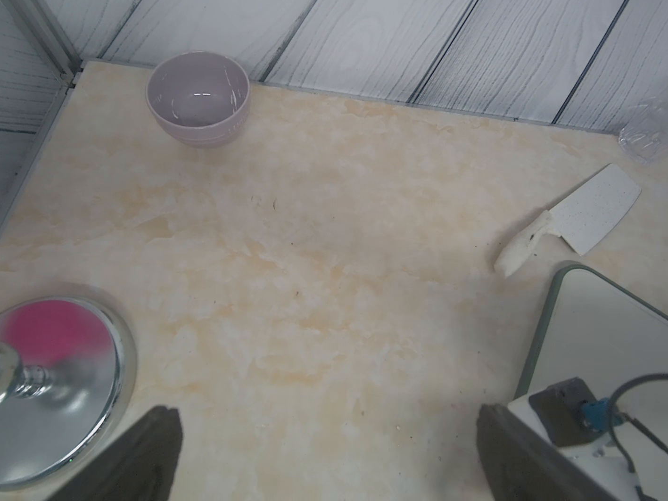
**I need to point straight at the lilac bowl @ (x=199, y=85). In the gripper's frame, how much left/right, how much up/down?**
14.3 centimeters to the left and 5.4 centimeters up

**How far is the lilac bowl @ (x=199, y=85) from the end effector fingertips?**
40.0 centimeters

